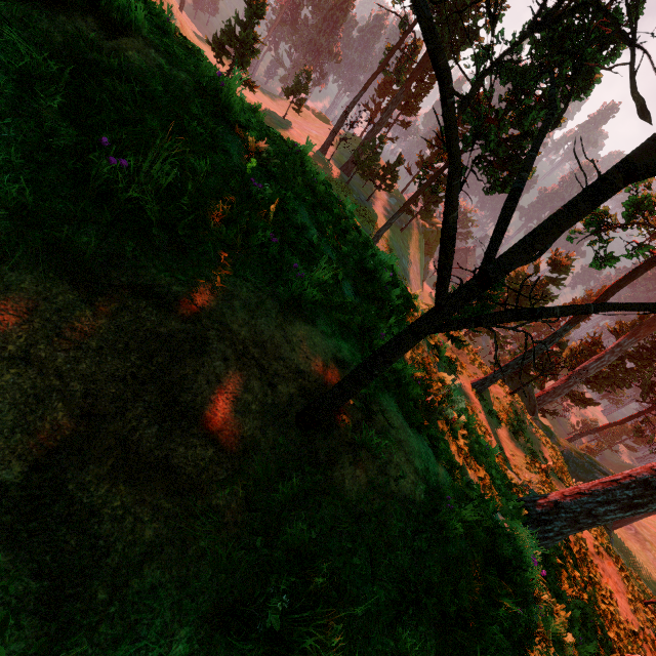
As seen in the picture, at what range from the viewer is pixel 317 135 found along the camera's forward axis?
47.0 meters

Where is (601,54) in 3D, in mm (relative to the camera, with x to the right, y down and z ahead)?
(15381, -15381, 18469)

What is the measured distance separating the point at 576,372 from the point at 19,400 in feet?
140

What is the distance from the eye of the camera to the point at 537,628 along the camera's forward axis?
12.0 ft

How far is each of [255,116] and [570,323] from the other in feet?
56.9

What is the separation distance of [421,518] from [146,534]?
2262 mm

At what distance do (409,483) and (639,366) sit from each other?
4829 cm

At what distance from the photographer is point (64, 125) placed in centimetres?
229

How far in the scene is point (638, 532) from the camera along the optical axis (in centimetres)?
3962

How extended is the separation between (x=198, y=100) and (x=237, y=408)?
321 cm

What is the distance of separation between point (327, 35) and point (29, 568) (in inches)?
3905

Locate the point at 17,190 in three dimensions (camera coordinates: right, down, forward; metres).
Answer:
(-1.96, -0.87, 2.07)

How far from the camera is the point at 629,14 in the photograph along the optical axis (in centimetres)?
116

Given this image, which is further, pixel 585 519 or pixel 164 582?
pixel 585 519

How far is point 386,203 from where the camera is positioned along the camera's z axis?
4706 centimetres

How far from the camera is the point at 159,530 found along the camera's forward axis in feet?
5.45

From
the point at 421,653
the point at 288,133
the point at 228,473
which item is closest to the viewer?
the point at 228,473

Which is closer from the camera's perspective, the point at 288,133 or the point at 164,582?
the point at 164,582

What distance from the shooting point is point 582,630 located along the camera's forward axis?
8.34 metres

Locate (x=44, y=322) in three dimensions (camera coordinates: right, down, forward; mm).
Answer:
(-1572, -31, 1819)

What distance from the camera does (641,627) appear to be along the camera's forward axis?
12336 mm

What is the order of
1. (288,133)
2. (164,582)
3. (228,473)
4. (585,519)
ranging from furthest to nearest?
(288,133), (585,519), (228,473), (164,582)

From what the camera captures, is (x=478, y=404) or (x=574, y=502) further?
(x=478, y=404)
